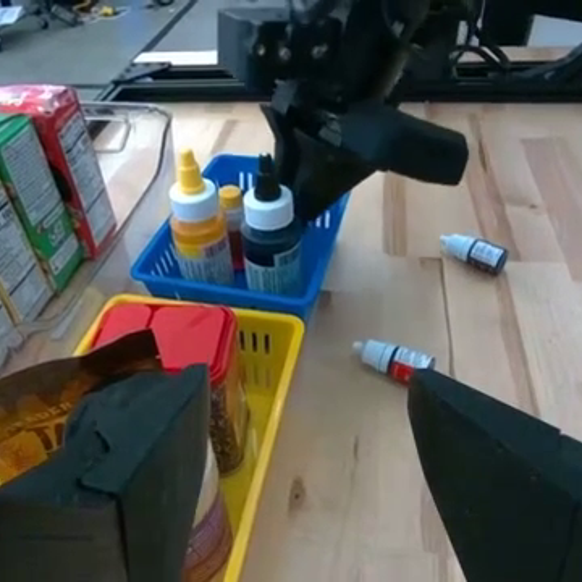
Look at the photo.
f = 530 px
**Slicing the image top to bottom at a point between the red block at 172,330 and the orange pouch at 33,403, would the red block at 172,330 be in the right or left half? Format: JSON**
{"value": "right"}

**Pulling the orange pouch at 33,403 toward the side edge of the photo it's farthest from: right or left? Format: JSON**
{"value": "right"}

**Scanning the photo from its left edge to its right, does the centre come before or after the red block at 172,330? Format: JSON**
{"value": "after"}

